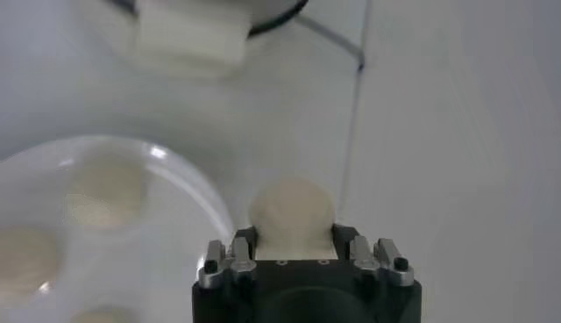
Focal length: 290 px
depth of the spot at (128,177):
36 cm
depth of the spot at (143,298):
37 cm
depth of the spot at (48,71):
34 cm
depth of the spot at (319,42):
50 cm
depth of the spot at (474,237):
65 cm
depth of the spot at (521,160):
74 cm
